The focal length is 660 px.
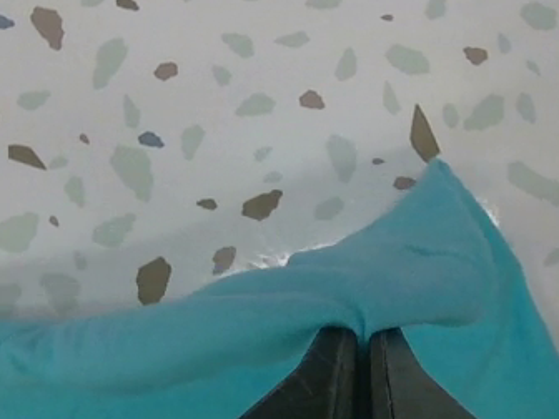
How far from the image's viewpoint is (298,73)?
0.30 m

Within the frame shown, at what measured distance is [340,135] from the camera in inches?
11.68

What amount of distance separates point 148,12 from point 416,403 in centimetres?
25.9

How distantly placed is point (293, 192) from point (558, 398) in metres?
0.14

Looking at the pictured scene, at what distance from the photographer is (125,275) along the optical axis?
0.29 metres

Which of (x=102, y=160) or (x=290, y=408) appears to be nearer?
(x=290, y=408)

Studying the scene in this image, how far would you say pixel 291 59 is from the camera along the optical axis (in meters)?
0.30

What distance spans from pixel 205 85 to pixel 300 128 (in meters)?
0.05

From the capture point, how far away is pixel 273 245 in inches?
11.50

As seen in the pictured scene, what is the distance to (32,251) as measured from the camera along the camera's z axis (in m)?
0.30

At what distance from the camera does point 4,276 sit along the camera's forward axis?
0.974 feet

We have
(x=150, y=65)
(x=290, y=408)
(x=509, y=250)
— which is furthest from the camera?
(x=150, y=65)

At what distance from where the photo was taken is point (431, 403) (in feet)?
0.29

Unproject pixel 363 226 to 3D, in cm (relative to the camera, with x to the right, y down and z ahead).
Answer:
(3.8, 0.8, 29.1)

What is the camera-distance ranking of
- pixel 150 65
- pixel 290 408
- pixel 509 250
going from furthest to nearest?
pixel 150 65 > pixel 509 250 > pixel 290 408

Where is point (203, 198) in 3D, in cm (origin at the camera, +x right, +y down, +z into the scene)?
(-3.2, -0.4, 29.6)

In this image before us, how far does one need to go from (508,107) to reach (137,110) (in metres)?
0.17

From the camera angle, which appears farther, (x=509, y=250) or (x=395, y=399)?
(x=509, y=250)

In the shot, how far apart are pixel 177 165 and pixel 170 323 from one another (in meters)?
0.07

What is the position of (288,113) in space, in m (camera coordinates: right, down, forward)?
(0.005, -0.043, 0.299)

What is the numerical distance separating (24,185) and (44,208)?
0.044 ft

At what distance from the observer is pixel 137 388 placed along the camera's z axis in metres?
0.27
